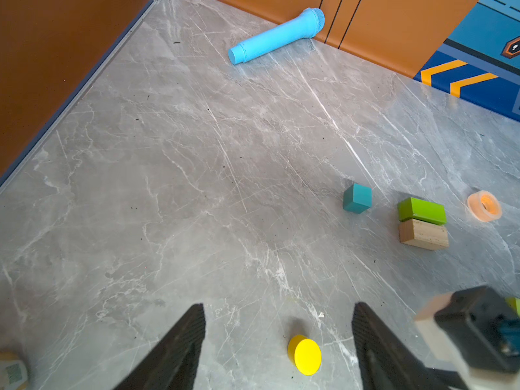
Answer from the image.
From the end effector fingertips to the tan brick located at column 423, row 234 it is 0.31m.
